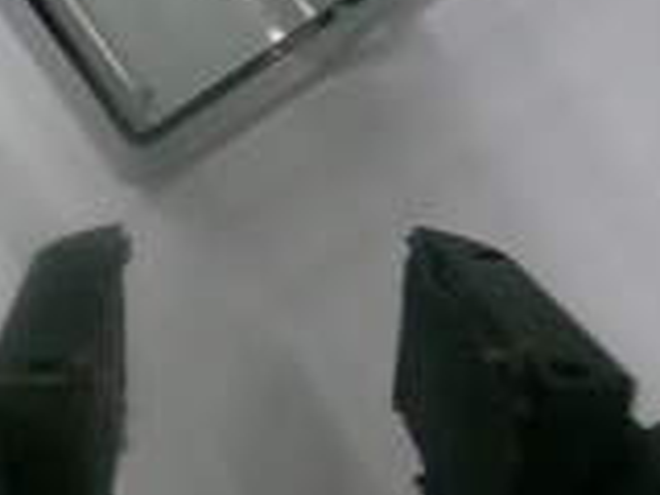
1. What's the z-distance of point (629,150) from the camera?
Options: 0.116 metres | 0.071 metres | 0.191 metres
0.191 metres
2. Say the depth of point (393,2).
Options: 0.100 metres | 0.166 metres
0.166 metres
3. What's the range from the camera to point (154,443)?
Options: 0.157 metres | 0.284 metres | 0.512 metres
0.157 metres
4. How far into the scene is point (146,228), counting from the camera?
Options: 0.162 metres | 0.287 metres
0.162 metres
